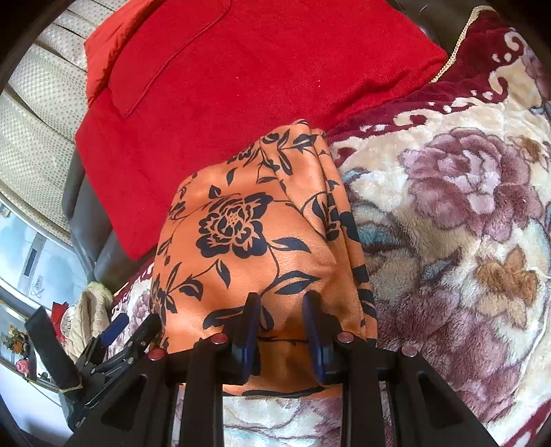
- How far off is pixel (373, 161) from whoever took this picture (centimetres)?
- Looks like 18.1 cm.
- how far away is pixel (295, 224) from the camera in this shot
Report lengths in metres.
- About 0.134 m from the camera.
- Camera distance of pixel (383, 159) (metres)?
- About 0.173 m from the camera.
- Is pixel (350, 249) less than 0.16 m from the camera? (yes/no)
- yes
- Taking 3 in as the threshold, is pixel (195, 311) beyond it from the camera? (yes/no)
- yes
